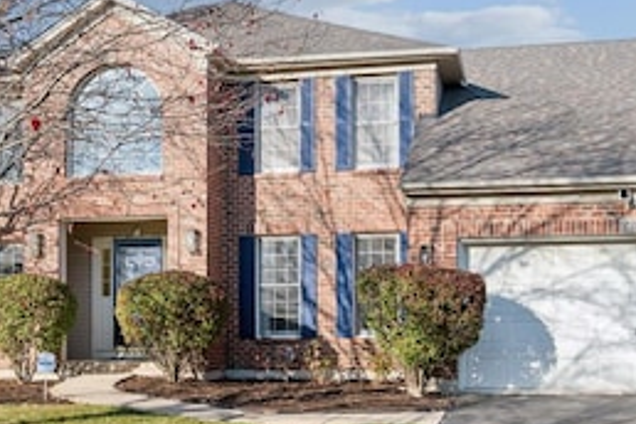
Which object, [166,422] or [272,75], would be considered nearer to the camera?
[166,422]

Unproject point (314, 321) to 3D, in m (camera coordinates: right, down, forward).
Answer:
(-0.05, 1.77, 13.63)

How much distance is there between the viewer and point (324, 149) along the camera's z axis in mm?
13989

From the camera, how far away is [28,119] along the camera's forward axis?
7717 millimetres

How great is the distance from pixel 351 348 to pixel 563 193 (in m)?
4.02

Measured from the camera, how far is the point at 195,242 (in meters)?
13.5

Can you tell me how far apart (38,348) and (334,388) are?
15.2 feet

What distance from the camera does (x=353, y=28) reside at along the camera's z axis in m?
15.2

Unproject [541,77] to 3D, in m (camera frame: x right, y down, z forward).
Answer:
(4.16, -2.48, 16.05)

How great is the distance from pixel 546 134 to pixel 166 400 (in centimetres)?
721

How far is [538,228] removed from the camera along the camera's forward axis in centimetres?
1234

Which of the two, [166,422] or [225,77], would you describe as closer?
[166,422]

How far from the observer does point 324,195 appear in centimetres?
1386

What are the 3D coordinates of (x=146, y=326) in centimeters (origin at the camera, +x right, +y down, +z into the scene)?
(-251, 170, 1256)

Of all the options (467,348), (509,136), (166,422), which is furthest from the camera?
(509,136)

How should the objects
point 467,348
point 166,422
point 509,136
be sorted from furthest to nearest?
point 509,136
point 467,348
point 166,422

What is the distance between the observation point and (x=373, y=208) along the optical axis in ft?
44.7

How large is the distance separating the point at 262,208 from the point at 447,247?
3.22m

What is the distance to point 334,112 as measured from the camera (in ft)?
46.0

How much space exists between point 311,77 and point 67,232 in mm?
4863

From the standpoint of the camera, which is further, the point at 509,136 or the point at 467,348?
the point at 509,136

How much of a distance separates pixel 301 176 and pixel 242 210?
113 cm

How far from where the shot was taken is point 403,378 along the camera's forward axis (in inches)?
491
